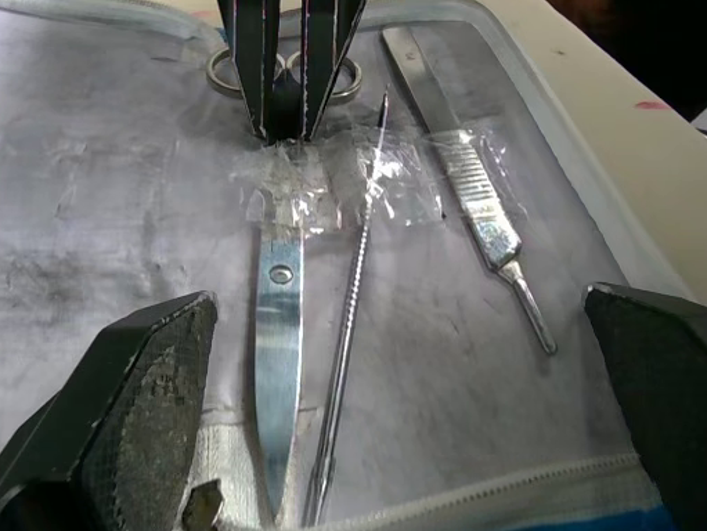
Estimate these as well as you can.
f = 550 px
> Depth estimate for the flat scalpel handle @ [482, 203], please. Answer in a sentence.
In this image, the depth of the flat scalpel handle @ [482, 203] is roughly 118mm.
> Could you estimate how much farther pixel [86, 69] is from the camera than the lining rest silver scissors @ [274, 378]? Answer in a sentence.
How much farther pixel [86, 69] is than the lining rest silver scissors @ [274, 378] from the camera: 58mm.
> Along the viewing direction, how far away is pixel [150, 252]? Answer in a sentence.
The depth of pixel [150, 252] is 108mm.
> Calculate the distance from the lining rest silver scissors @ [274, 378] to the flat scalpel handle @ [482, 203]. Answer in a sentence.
The straight-line distance between the lining rest silver scissors @ [274, 378] and the flat scalpel handle @ [482, 203] is 59mm.
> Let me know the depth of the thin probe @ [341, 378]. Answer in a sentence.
Relative to the camera, the thin probe @ [341, 378] sits at a depth of 91mm.
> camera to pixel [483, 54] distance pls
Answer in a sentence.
Pixel [483, 54] has a depth from the camera of 159mm.
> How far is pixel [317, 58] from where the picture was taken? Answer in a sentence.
The depth at pixel [317, 58] is 128mm.
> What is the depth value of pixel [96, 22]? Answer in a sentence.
From the viewpoint of this photo, pixel [96, 22] is 164mm away.
